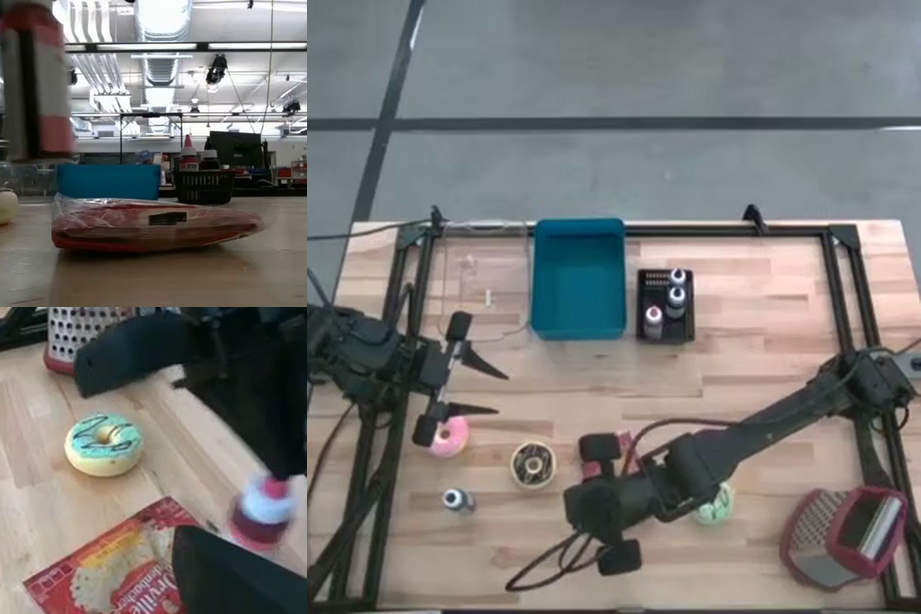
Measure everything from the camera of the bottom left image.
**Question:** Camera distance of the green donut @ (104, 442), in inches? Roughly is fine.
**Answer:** 20 inches

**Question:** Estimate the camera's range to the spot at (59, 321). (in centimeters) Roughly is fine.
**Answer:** 61 centimeters

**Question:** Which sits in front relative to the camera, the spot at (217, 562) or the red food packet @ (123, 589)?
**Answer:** the spot at (217, 562)

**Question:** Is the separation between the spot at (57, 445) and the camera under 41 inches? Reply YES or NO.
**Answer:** YES

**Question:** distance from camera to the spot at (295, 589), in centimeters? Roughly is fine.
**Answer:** 8 centimeters

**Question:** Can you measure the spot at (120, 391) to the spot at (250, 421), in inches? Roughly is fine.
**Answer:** 15 inches

